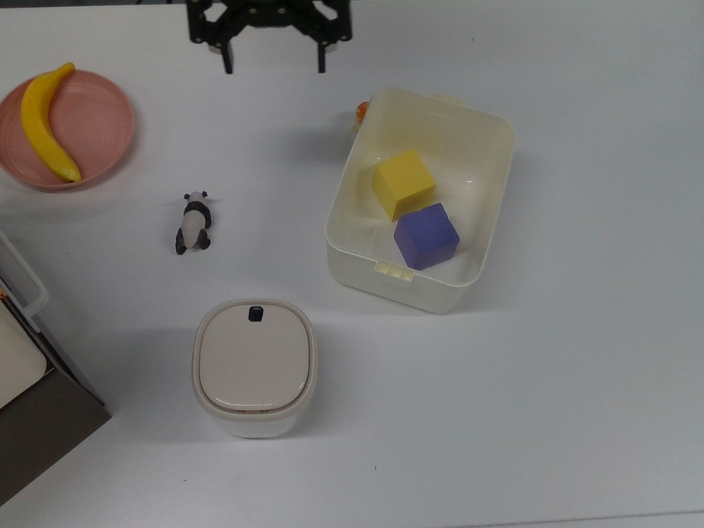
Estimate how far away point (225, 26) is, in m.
0.62
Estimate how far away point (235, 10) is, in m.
0.60
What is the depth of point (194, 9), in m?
0.60
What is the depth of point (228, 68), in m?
0.67
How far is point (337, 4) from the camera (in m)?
0.60
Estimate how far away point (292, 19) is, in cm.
60.6
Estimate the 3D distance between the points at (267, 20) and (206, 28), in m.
0.06
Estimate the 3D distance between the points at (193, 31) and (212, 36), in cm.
2.0
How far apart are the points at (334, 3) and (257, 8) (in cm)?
6.8
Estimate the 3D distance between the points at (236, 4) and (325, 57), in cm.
10.6
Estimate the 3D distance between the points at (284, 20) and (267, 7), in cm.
1.8
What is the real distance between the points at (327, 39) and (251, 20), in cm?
7.4
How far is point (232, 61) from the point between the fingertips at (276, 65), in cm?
4.4
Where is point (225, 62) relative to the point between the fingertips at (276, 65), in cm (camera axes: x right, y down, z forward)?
-4.8, 0.2, -1.8
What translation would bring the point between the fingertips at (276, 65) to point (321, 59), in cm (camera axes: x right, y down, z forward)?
4.6, 0.0, -2.4
